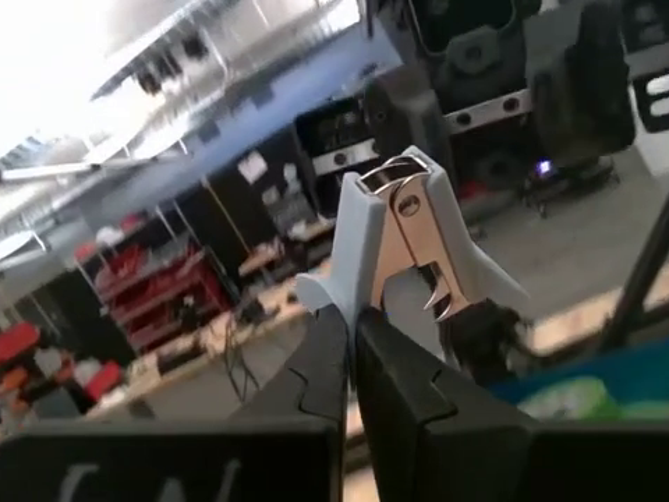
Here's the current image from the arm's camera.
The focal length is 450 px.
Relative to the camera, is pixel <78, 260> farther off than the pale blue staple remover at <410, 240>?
yes
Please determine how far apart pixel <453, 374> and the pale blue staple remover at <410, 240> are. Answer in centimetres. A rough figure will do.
Around 4 centimetres, point to point.
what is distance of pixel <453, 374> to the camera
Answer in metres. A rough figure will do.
Depth: 0.07 metres.
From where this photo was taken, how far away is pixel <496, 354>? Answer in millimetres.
617 millimetres or so.
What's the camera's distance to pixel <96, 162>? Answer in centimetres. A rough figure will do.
Close to 471 centimetres.
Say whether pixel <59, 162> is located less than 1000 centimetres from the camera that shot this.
yes
